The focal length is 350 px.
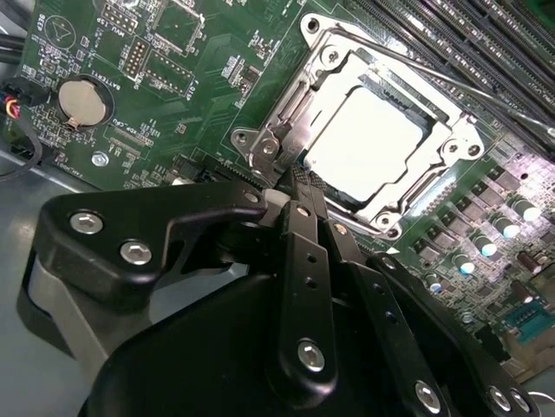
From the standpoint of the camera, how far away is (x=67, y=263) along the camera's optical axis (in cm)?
6.6

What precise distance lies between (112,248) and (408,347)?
0.07 m

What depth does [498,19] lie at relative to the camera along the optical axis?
0.432ft

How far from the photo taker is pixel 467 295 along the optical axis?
0.20 metres

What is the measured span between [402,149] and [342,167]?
0.03 m

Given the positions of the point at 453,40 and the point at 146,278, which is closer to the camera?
the point at 146,278

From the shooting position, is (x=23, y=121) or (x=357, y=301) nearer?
(x=357, y=301)

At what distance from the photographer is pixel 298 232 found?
105 millimetres

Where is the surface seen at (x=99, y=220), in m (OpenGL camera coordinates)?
(-0.038, -0.003, -0.073)

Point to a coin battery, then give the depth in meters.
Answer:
(86,100), 0.146 meters

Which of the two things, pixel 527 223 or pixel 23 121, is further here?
pixel 527 223

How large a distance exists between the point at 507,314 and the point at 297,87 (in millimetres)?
191

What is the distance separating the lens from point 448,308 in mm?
210

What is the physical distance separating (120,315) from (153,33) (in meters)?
0.12

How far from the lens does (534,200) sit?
17.3 cm

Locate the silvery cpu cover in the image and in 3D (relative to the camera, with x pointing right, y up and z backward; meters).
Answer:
[451, 144], at (0.078, 0.028, -0.153)

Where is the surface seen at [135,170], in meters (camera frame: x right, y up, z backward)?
(-0.069, 0.018, -0.168)

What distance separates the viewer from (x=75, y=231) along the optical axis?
67 millimetres

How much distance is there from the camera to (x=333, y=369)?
2.46 inches

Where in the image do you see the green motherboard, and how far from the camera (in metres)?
[199,52], 0.142 metres

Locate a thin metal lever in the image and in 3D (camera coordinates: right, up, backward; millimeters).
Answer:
[442,76], at (70, 55, -144)
